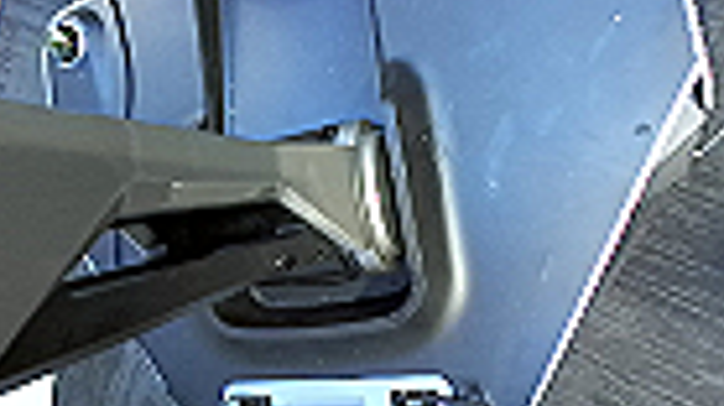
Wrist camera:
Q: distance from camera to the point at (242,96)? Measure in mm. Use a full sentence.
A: Relative to the camera, the point at (242,96) sits at a depth of 474 mm.
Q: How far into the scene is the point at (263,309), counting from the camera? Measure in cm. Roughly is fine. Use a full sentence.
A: The distance from the camera to the point at (263,309) is 45 cm.
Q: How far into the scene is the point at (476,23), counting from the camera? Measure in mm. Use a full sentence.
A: The estimated depth of the point at (476,23) from the camera is 385 mm.
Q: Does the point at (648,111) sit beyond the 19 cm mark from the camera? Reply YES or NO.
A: YES
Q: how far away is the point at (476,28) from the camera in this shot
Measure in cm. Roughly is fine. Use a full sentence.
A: Looking through the camera, the point at (476,28) is about 38 cm away.
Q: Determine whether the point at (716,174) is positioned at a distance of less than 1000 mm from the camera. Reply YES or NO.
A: YES
